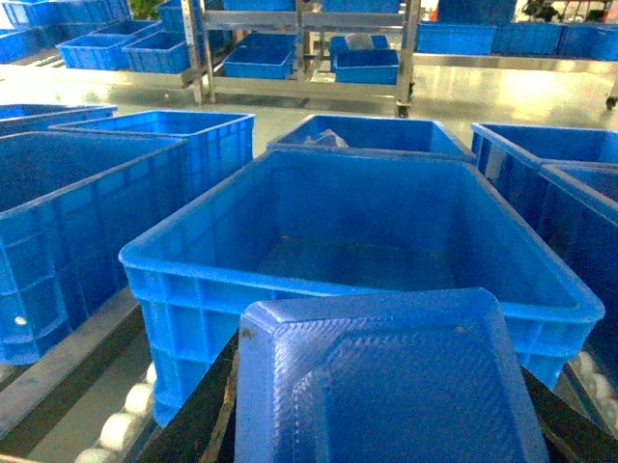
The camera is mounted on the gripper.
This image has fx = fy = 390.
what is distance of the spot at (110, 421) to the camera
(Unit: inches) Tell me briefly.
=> The camera depth at the spot at (110, 421) is 13.4 inches.
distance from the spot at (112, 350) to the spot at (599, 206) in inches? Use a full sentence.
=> A straight line from the spot at (112, 350) to the spot at (599, 206) would be 21.6 inches long.
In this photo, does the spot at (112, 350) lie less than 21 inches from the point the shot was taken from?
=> yes
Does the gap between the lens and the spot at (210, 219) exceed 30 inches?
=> no
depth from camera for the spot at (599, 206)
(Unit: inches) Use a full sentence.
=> The z-distance from the camera to the spot at (599, 206) is 16.7 inches.
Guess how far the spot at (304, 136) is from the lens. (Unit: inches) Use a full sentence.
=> In camera coordinates, the spot at (304, 136) has a depth of 34.9 inches.
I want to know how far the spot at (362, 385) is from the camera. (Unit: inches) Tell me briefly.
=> The spot at (362, 385) sits 2.4 inches from the camera.
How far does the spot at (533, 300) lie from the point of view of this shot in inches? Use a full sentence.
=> Seen from the camera, the spot at (533, 300) lies at a depth of 12.0 inches.
